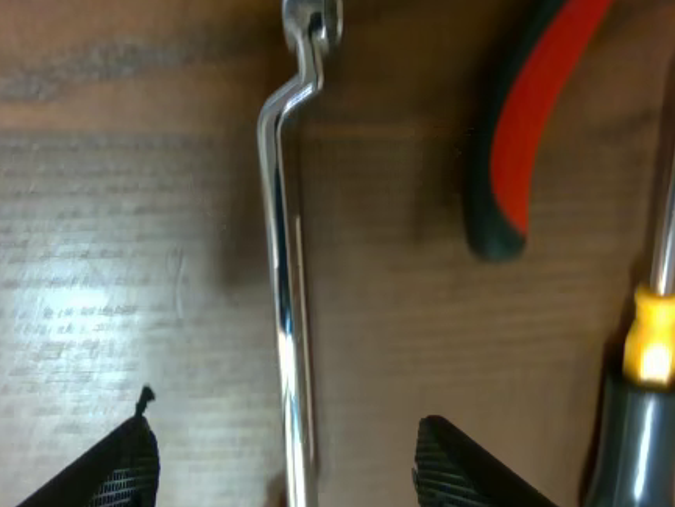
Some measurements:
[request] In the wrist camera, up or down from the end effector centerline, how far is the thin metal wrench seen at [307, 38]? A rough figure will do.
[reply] up 3 inches
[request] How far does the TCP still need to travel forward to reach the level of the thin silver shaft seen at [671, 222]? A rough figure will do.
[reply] 2 inches
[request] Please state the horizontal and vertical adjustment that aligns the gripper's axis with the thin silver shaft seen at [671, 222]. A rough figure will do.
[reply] right 4 inches, then up 1 inch
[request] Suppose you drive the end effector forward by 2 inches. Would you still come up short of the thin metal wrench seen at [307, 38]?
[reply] nope
